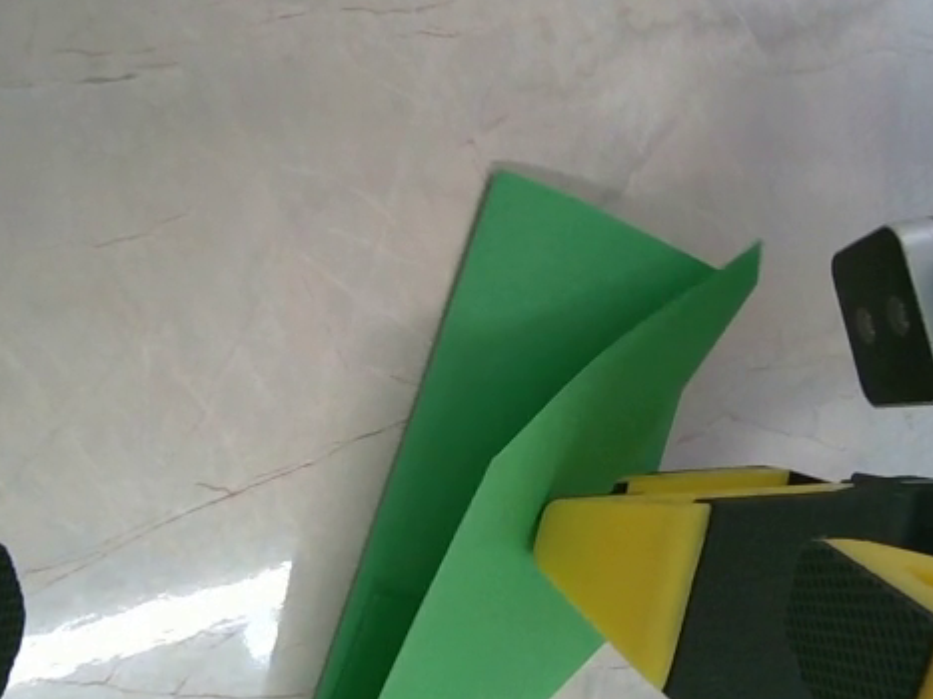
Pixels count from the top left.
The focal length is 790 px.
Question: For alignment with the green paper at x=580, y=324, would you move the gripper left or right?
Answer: Hmm, right.

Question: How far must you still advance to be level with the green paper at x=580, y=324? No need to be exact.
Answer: Approx. 11cm.

